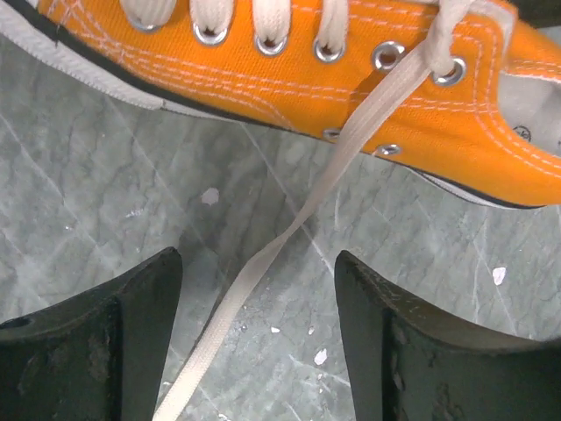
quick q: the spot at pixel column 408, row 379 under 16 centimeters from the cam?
yep
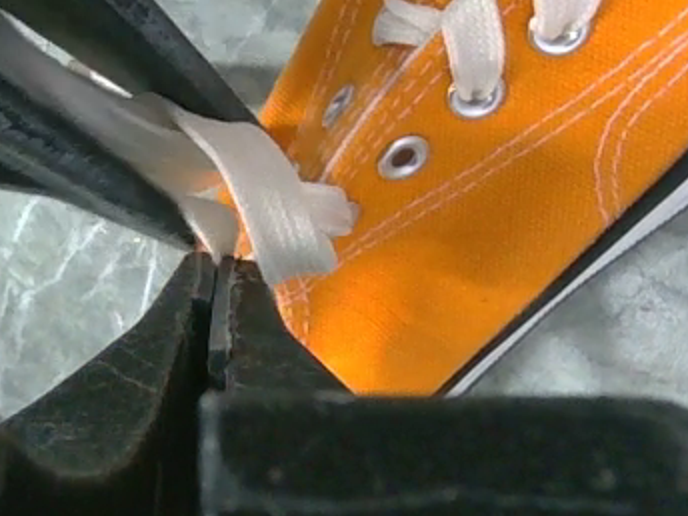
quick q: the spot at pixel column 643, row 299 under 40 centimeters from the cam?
yep
